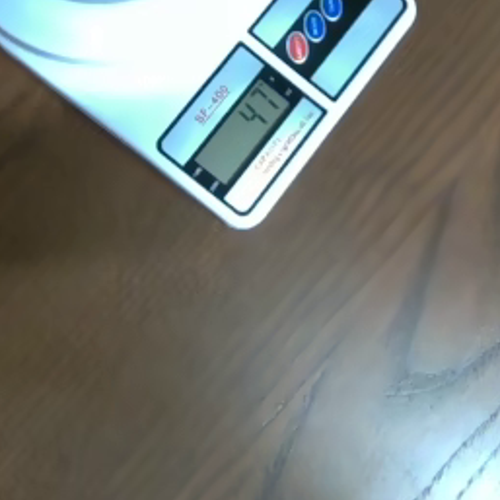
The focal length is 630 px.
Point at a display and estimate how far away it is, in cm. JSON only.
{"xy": [248, 127], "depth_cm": 30.6}
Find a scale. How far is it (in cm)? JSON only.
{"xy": [216, 69], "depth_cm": 30.7}
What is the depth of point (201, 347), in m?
0.303
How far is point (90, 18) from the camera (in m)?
0.291
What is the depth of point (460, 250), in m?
0.317
